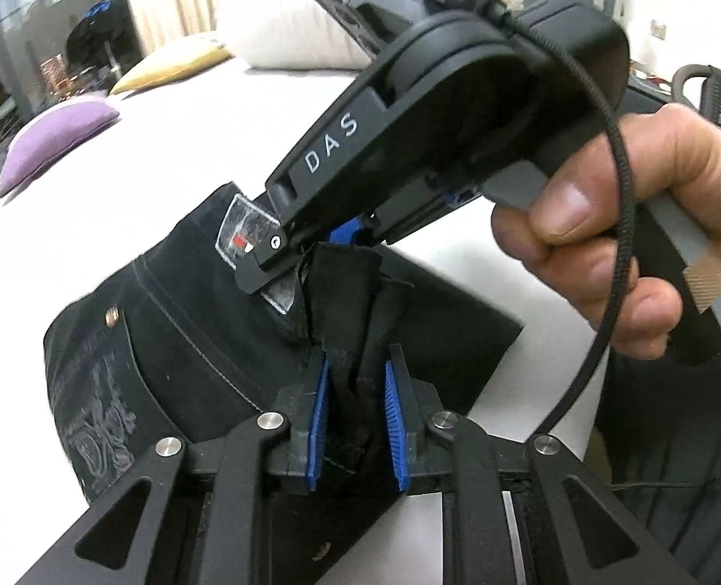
Depth to the yellow cushion, please. Use a full sentence.
The camera is separated from the yellow cushion by 30.1 inches.
Depth reading at point (355, 344)? Use a full sentence.
Seen from the camera, point (355, 344) lies at a depth of 4.5 inches.
